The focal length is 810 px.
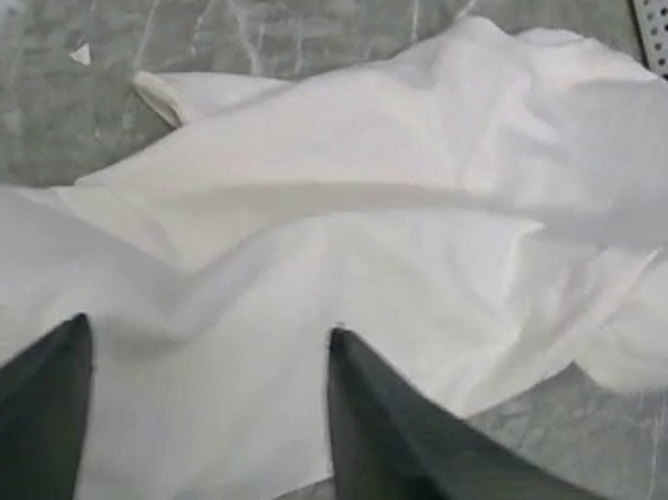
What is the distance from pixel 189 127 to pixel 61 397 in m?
0.27

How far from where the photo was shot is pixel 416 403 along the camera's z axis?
0.11m

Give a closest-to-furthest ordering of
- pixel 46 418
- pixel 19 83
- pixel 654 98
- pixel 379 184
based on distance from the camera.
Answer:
pixel 46 418, pixel 19 83, pixel 379 184, pixel 654 98

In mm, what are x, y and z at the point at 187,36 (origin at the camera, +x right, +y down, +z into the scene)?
(-73, -106, 395)

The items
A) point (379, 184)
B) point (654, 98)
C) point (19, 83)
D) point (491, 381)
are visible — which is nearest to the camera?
point (19, 83)

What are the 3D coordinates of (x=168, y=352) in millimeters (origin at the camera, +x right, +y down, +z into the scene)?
(-57, 35, 276)

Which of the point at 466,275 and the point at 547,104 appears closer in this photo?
the point at 466,275

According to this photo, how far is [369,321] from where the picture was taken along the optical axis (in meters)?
0.34

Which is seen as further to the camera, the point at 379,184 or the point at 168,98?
the point at 379,184

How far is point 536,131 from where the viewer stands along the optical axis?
45.7 cm

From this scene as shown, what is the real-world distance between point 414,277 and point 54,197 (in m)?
0.15

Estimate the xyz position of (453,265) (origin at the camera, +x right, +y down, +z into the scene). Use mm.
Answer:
(51, 7, 359)

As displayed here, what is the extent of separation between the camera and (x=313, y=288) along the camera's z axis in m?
0.32

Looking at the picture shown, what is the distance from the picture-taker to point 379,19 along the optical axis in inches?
18.48

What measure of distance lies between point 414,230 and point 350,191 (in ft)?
0.18

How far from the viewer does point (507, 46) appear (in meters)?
0.47

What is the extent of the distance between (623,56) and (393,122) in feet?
0.56

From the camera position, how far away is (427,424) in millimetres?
99

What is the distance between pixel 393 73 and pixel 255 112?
8.7 cm

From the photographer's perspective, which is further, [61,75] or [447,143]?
[447,143]

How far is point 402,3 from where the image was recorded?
0.48 m

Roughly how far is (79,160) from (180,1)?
0.10 m

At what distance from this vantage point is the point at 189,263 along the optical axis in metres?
0.34
